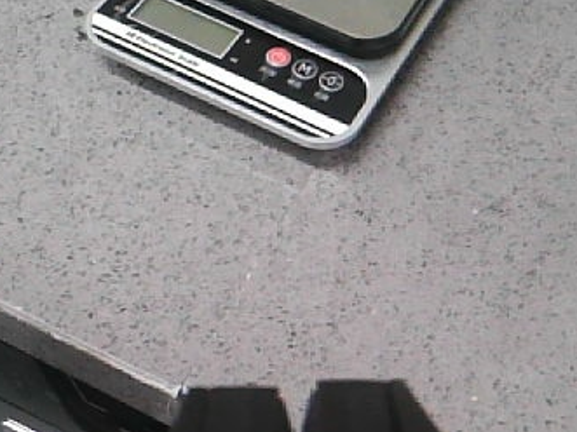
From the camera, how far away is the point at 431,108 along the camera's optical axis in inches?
16.98

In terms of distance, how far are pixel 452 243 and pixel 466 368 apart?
0.06 metres

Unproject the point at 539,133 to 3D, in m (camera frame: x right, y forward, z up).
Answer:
(0.124, 0.427, 0.041)

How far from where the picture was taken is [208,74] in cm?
40.6

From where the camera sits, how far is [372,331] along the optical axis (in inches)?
14.14

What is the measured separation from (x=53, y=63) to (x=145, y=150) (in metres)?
0.07

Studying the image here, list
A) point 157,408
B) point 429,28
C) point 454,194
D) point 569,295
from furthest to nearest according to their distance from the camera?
point 429,28 → point 454,194 → point 569,295 → point 157,408

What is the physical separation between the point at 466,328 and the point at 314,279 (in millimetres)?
67

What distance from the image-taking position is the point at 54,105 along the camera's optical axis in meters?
0.41

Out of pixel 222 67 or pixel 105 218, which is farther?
pixel 222 67

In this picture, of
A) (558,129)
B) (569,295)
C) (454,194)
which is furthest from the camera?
(558,129)

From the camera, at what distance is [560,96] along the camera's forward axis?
443 millimetres

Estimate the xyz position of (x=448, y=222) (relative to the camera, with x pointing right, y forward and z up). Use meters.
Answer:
(0.073, 0.393, -0.003)

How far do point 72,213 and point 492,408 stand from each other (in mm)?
197

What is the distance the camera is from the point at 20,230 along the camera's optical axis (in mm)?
374

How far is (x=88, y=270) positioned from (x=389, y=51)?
17.9 cm

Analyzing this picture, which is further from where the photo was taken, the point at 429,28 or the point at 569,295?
the point at 429,28

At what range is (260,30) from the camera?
0.42m

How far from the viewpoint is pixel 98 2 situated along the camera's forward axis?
18.01 inches

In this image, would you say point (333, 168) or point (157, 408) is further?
point (333, 168)

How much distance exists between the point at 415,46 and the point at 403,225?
0.10 metres

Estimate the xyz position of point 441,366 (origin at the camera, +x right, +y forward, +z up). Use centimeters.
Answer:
(6.3, 35.3, -6.2)

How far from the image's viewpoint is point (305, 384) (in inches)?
13.54
